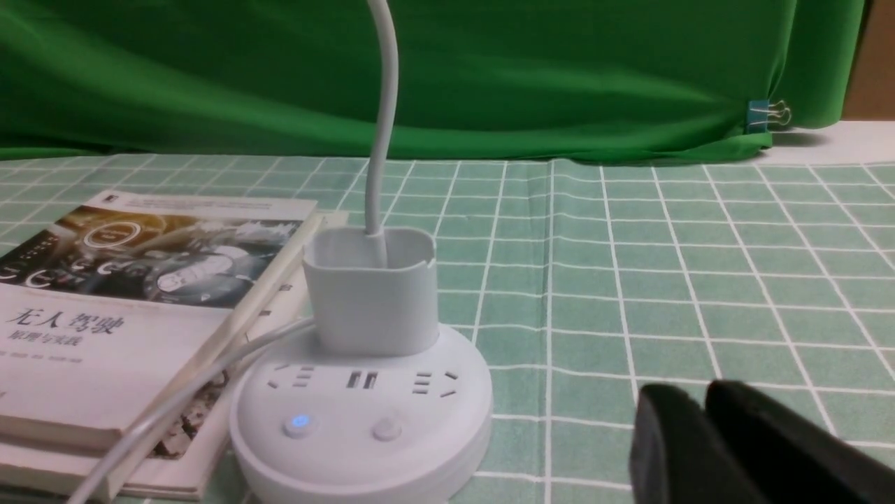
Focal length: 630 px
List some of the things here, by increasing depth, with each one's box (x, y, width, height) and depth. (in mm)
1. white round power strip: [230, 325, 263, 179], 305 mm
2. book: [0, 191, 316, 262], 385 mm
3. green cloth: [0, 0, 862, 163], 630 mm

